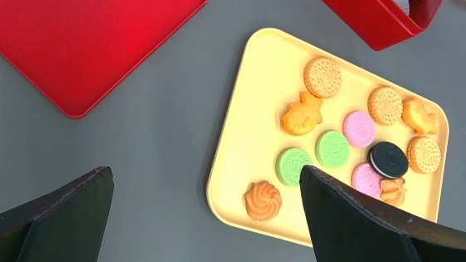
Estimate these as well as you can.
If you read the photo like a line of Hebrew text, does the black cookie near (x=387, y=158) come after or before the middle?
before
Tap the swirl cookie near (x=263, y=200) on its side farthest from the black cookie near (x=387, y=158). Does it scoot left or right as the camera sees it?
right
